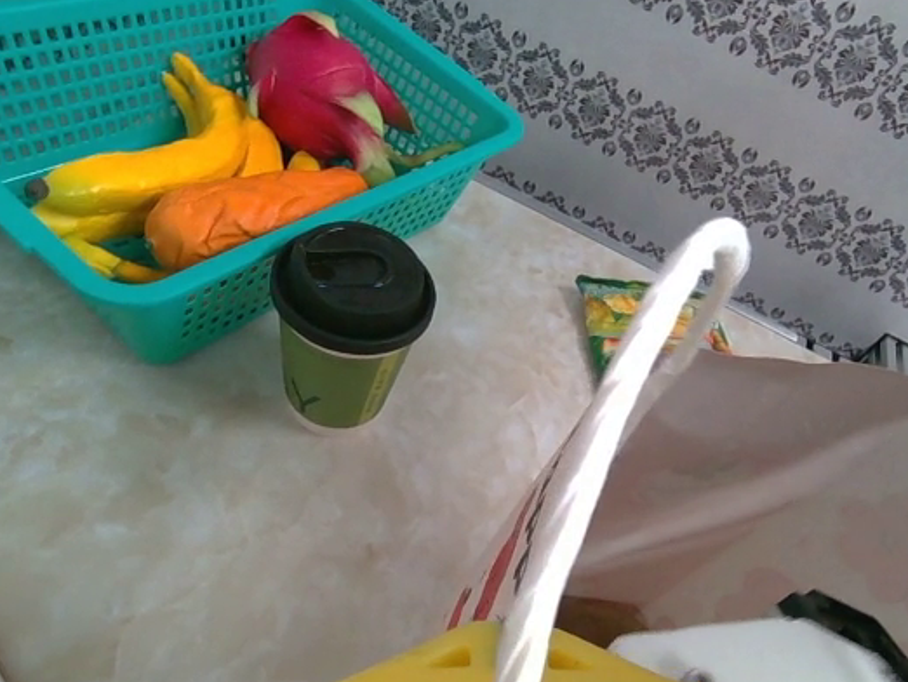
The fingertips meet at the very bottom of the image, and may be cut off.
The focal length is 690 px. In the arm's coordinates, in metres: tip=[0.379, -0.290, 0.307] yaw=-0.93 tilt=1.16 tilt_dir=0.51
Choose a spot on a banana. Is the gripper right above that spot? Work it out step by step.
Banana: pixel (105, 183)
Where the gripper would land: below the picture
Offset right in the picture ≈ -0.193 m
Offset up in the picture ≈ 0.323 m
Picture right, in the arm's axes = (cos(yaw), sin(yaw)) = (cos(-0.93), sin(-0.93)) = (0.598, -0.802)
Picture up, in the arm's axes = (-sin(yaw), cos(yaw)) = (0.802, 0.598)
Move = offset right × picture right + offset up × picture up = -0.193 × (0.598, -0.802) + 0.323 × (0.802, 0.598) = (0.144, 0.348) m
Target = tip + move = (0.379, -0.290) + (0.144, 0.348) = (0.523, 0.058) m
Distance to move = √(0.144² + 0.348²) = 0.377 m
Lined up (within 0.02 m)? 0.377 ≥ 0.02, so no
